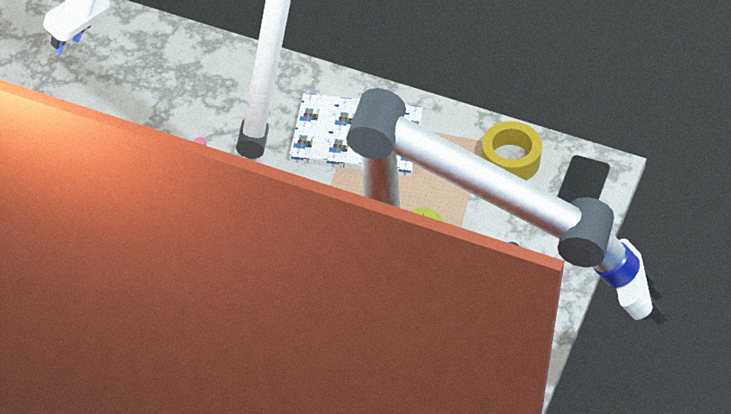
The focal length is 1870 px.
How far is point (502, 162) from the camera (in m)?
3.502
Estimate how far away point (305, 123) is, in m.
3.598
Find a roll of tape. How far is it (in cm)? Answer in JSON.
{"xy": [515, 138], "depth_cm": 357.3}
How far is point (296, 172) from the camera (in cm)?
354.8
